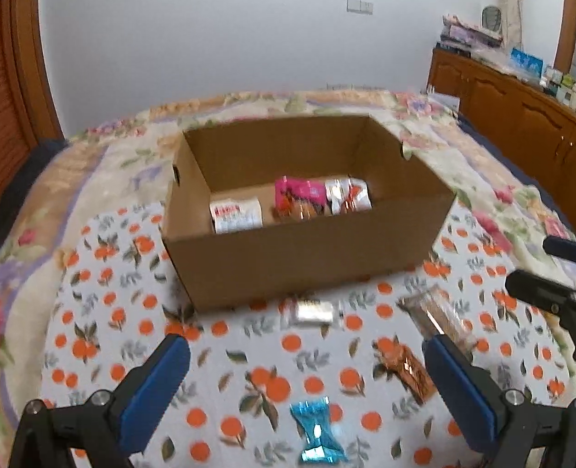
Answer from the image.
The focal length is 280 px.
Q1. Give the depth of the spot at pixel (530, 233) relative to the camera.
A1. About 44.8 centimeters.

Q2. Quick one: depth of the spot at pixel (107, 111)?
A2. About 142.4 centimeters.

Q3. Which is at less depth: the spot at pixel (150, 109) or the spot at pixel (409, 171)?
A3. The spot at pixel (409, 171).

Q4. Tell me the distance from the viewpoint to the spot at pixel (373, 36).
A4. About 144.4 centimeters.

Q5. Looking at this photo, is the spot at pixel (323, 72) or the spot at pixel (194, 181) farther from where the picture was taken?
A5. The spot at pixel (323, 72).

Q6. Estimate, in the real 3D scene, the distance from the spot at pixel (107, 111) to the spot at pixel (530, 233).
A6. About 210.6 centimeters.

